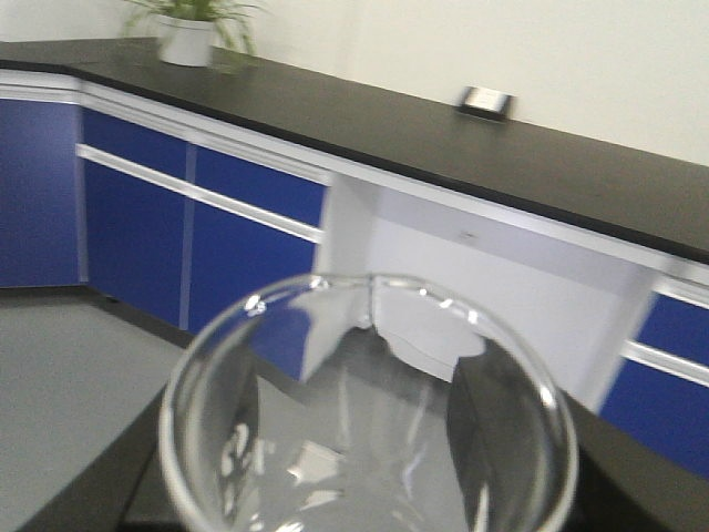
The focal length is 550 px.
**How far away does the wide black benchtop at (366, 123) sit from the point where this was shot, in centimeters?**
Close to 137.5 centimeters.

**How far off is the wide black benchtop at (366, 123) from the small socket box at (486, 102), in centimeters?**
Approximately 47.8 centimeters.

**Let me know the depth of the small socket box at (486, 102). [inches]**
I'd say 65.1 inches.

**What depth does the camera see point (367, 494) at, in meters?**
It's 0.108 meters away.

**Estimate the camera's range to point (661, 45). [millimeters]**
Its depth is about 1465 millimeters.

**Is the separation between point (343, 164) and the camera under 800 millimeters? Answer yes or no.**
No.

